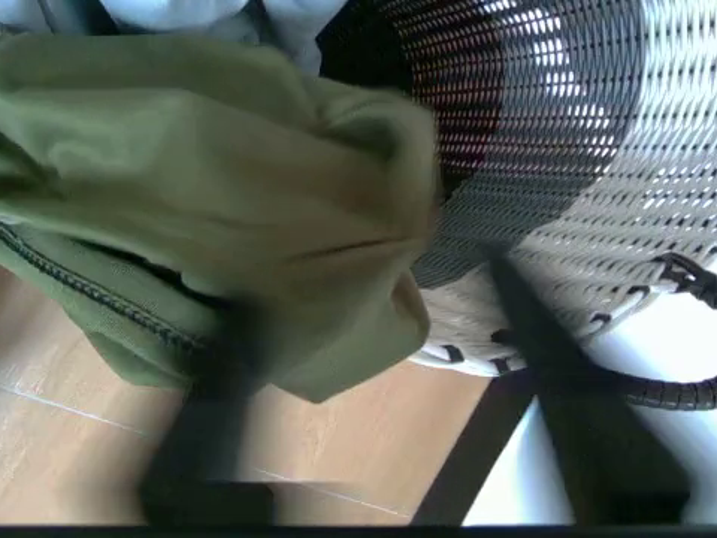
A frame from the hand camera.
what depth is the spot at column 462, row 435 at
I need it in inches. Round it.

approximately 34 inches

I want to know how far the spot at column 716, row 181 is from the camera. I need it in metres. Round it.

approximately 0.41 metres

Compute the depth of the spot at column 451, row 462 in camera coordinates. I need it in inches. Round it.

approximately 33 inches

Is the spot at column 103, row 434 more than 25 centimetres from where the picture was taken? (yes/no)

yes

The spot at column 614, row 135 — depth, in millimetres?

approximately 498 millimetres

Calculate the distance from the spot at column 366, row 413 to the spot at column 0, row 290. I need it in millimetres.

approximately 520 millimetres

